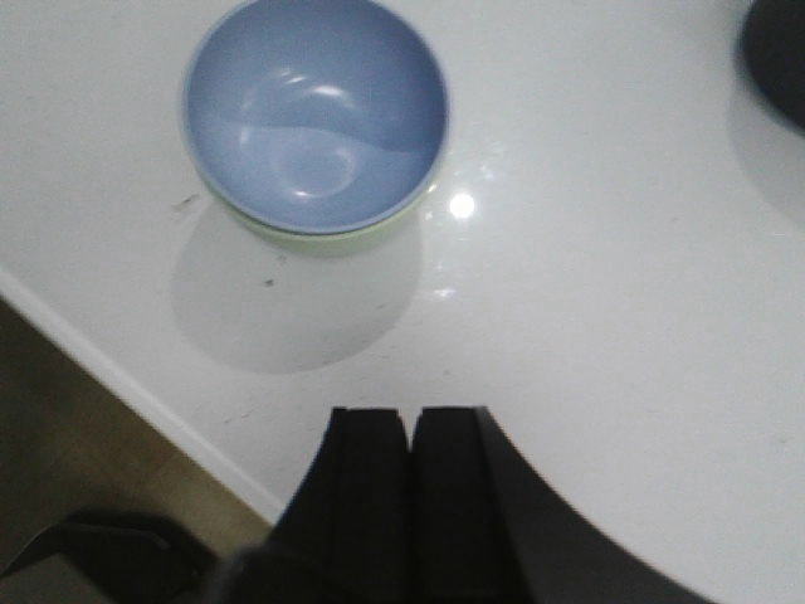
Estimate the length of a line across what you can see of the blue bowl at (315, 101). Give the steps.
True size ≈ 13.3 cm
Opposite edges: (183, 117), (445, 117)
Size in pixels = 445 − 183 = 262 px
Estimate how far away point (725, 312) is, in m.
0.355
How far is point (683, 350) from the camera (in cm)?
34.4
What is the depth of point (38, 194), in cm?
37.2
